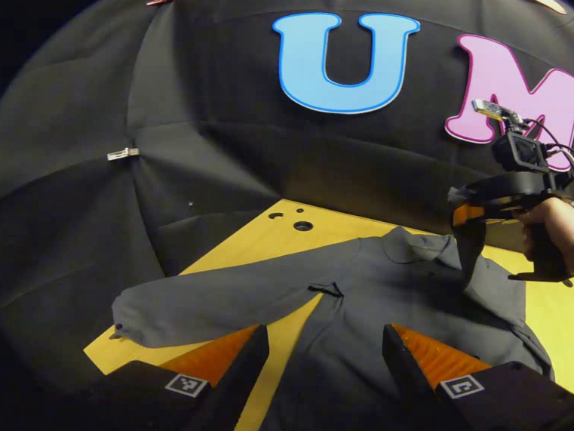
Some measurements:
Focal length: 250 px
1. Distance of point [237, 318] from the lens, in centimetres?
35.5 cm
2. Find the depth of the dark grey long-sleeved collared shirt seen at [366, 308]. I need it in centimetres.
35.2 cm
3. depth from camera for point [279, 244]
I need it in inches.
22.2 in
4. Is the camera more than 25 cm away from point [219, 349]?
no
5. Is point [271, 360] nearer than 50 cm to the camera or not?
yes
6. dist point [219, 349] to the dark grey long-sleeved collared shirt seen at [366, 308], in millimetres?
303 mm
